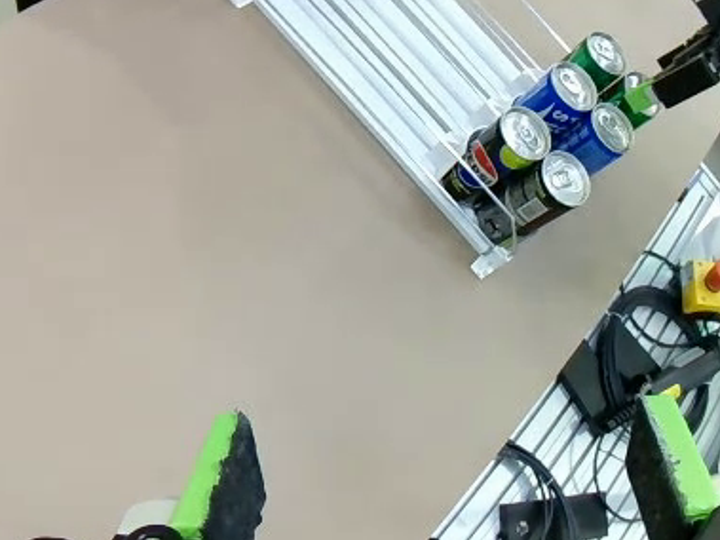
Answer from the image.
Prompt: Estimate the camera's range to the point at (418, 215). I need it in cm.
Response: 65.3 cm

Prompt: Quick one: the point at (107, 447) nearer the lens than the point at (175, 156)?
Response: Yep

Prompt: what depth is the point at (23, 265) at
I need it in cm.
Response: 50.4 cm

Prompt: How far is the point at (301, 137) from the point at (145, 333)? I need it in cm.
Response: 23.3 cm

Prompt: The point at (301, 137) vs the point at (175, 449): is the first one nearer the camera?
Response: Nope

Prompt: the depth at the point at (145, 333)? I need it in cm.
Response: 52.6 cm

